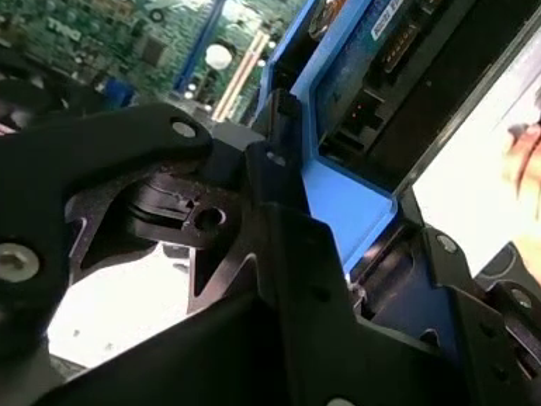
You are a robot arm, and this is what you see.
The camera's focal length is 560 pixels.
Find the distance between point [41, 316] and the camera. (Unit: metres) Close to 0.067 m.
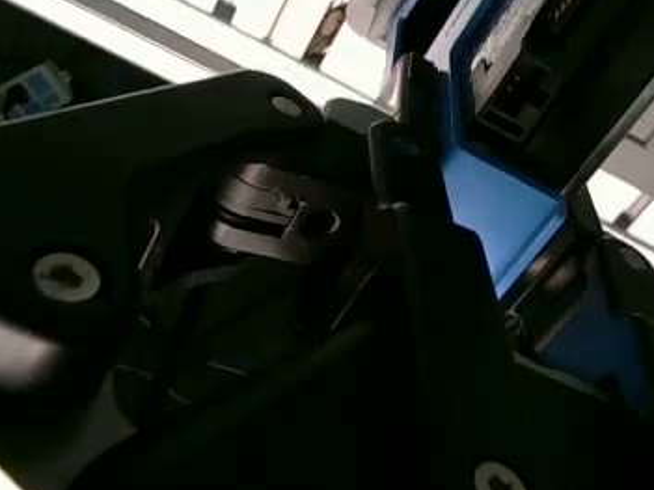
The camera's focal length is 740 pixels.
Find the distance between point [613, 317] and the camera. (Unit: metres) Close to 0.107 m.
